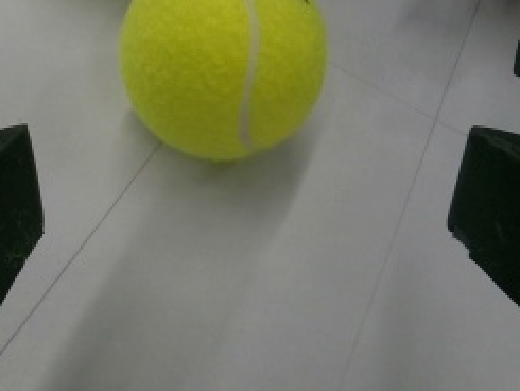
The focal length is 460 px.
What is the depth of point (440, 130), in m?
0.202
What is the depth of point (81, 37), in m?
0.189
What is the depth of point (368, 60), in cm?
21.4
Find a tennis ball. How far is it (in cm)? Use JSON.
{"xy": [223, 28], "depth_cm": 12.0}
